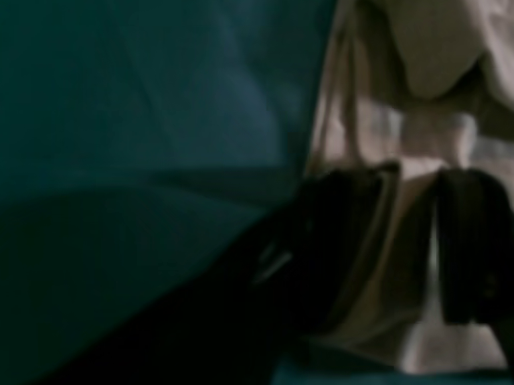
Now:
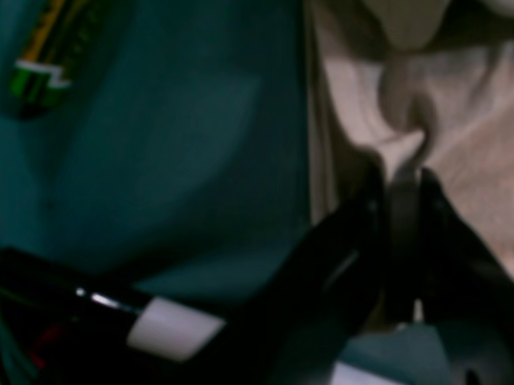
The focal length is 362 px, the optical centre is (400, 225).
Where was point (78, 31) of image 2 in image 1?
moved
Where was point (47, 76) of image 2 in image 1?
out of view
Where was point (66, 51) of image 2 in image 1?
moved
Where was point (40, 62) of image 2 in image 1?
out of view
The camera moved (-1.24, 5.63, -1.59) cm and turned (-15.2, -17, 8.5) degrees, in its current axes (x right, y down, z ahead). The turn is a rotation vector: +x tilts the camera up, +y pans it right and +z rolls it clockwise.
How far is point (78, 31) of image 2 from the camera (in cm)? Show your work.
In image 1: it moved, so can't triangulate
Estimated depth ≈ 9.8 cm
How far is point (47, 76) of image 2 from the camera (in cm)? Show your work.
In image 1: out of view, so can't triangulate
Estimated depth ≈ 9.8 cm
